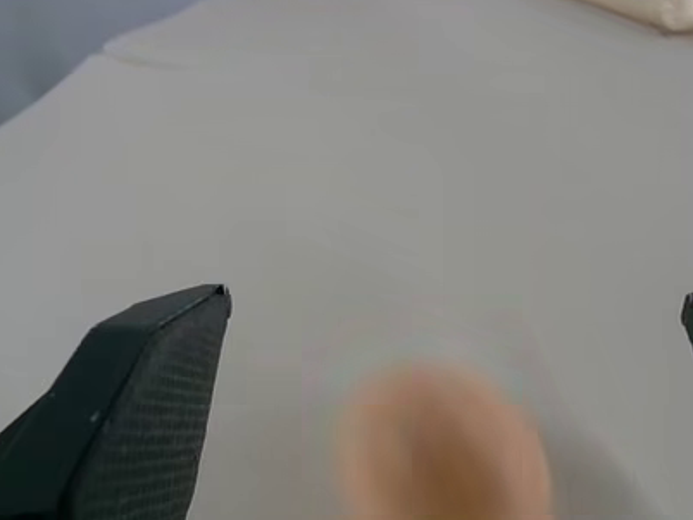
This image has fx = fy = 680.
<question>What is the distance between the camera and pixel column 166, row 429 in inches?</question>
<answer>3</answer>
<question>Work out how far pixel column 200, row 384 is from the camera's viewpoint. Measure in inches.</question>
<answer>4</answer>
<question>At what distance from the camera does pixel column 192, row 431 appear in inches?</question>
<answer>3</answer>
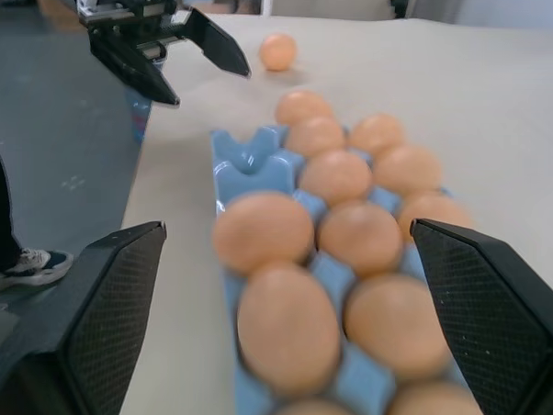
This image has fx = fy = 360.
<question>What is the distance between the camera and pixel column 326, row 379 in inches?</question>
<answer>6</answer>
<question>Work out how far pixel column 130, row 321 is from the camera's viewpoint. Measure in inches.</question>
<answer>3</answer>
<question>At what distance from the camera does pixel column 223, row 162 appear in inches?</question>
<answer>9</answer>
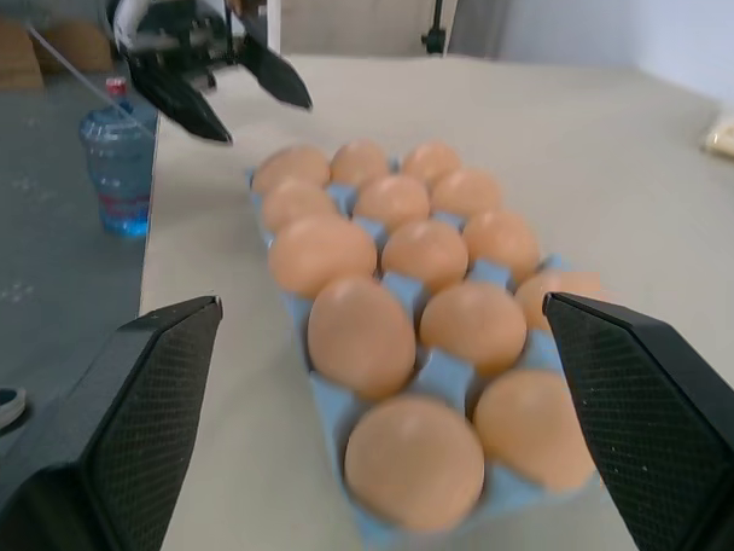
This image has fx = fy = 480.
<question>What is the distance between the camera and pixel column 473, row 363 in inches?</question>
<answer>7</answer>
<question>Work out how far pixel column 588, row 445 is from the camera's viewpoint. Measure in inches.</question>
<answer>3</answer>
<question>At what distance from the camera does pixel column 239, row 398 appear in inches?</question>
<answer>8</answer>
